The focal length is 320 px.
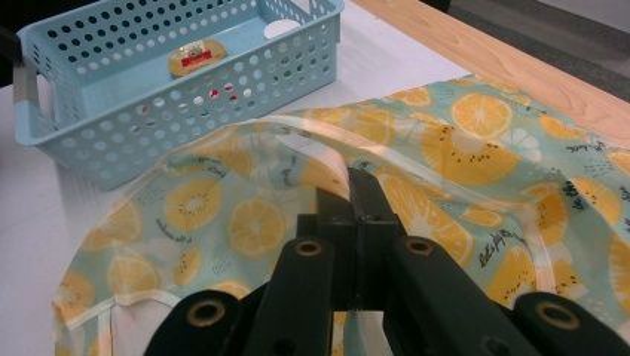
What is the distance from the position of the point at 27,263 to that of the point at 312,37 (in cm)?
31.9

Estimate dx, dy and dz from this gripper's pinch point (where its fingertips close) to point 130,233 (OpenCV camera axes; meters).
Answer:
(-0.133, 0.031, 0.104)

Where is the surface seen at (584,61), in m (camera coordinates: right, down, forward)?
(1.060, -0.456, 1.259)

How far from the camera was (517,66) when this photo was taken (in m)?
0.38

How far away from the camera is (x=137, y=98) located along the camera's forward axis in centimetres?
25.7

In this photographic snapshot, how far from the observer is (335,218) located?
0.08m

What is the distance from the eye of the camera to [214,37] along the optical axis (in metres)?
0.45

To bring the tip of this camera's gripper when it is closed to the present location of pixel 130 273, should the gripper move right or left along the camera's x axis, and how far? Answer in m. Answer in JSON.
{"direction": "left", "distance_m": 0.138}

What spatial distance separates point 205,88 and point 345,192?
0.742 feet

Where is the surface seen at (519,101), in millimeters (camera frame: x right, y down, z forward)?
(193, -72, 302)

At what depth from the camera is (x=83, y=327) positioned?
0.22 meters

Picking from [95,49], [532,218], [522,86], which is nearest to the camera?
[532,218]

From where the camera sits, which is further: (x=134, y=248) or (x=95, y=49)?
(x=95, y=49)

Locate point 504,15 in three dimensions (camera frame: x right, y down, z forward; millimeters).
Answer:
(884, -755, 1491)

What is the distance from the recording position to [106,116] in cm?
25.2

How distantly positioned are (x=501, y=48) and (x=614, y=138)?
165 mm

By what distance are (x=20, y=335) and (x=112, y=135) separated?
0.535ft

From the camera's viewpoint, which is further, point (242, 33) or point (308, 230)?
point (242, 33)

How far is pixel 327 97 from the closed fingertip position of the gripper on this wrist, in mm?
258

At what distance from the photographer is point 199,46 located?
0.39 m

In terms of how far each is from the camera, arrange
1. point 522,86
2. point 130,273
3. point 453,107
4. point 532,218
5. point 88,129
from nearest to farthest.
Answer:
point 532,218 → point 130,273 → point 88,129 → point 453,107 → point 522,86

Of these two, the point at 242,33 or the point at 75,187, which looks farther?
the point at 242,33

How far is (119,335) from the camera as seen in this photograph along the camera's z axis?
0.727ft

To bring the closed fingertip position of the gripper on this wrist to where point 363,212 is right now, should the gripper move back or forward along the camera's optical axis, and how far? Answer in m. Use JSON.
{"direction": "back", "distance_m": 0.029}

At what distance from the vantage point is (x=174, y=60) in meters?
0.38

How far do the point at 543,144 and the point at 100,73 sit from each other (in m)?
0.49

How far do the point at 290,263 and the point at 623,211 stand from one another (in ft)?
0.92
